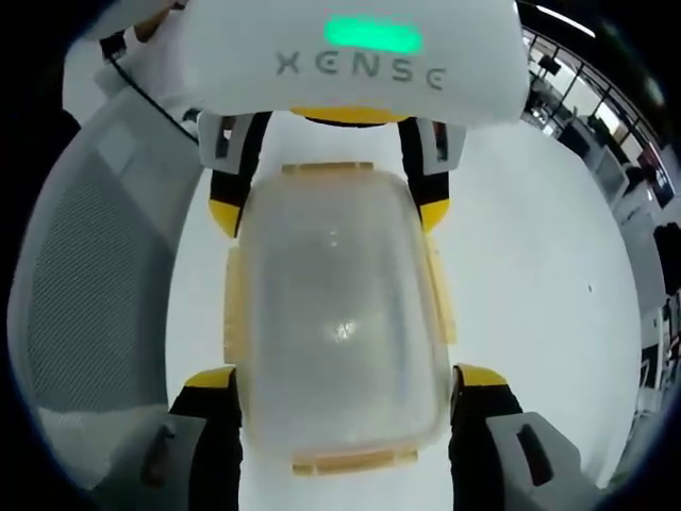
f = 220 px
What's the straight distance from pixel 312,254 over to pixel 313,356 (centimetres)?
Roughly 5.8 centimetres.
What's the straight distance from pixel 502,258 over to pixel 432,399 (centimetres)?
Roughly 18.6 centimetres.
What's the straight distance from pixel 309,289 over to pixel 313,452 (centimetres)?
Roughly 9.8 centimetres.
